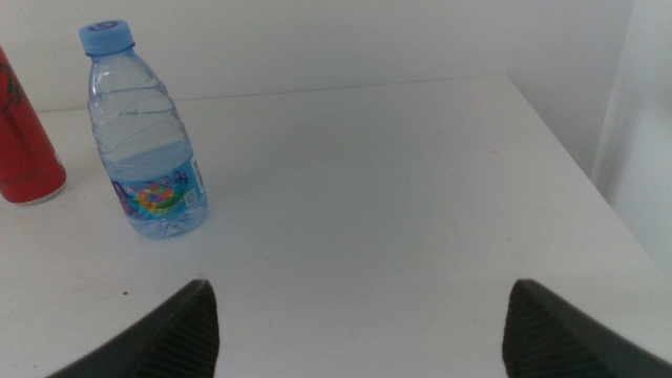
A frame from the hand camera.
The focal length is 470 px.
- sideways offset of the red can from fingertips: 11.0 in left
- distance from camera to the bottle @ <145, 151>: 13.4 in
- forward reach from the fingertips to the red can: 12.0 in
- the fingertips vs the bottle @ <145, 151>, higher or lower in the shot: lower
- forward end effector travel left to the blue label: 9.1 in
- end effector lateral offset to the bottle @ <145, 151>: 5.6 in left
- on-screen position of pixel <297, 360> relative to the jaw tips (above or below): below
